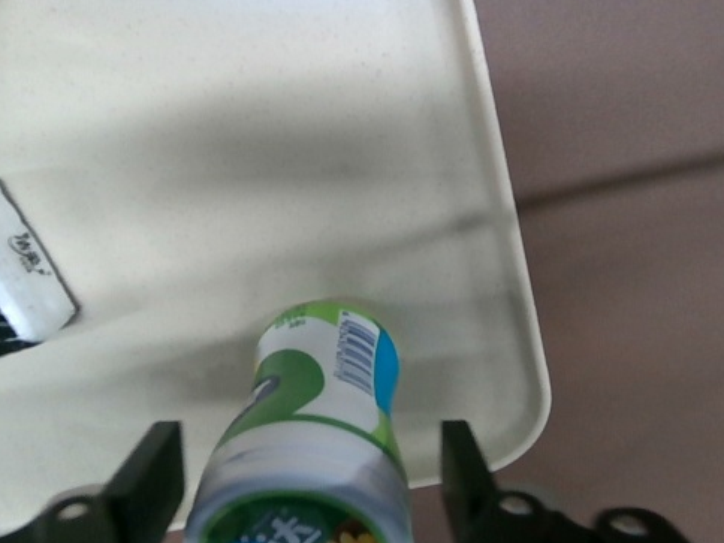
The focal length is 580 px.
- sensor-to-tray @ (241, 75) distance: 6.6 inches
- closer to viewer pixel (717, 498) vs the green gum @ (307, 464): The green gum @ (307, 464)
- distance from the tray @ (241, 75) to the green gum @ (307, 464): 4.4 inches
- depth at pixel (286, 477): 5.0 inches
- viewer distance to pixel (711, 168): 7.0 inches
